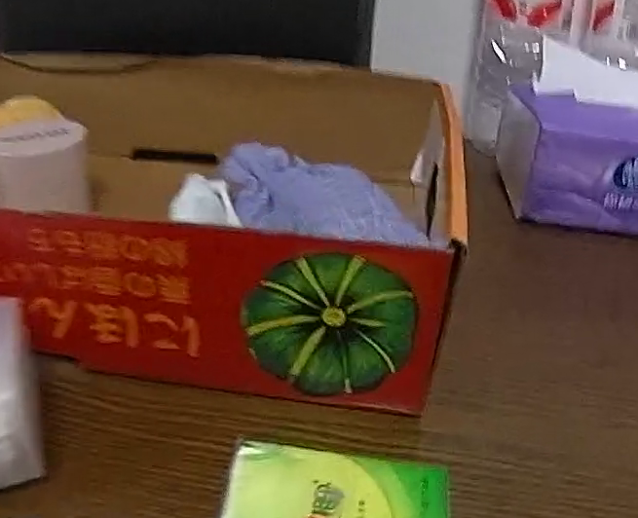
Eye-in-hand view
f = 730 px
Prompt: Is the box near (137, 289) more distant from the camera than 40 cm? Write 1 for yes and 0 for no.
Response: 0

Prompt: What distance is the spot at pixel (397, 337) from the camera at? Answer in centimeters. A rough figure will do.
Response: About 24 cm.

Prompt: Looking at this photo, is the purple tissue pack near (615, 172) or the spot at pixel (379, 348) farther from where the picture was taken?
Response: The purple tissue pack near (615, 172).

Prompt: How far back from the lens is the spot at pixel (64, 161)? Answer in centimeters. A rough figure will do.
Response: About 35 cm.

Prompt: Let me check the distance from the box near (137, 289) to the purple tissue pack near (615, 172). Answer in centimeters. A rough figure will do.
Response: About 29 cm.

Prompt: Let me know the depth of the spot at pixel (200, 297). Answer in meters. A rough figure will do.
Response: About 0.24 m.

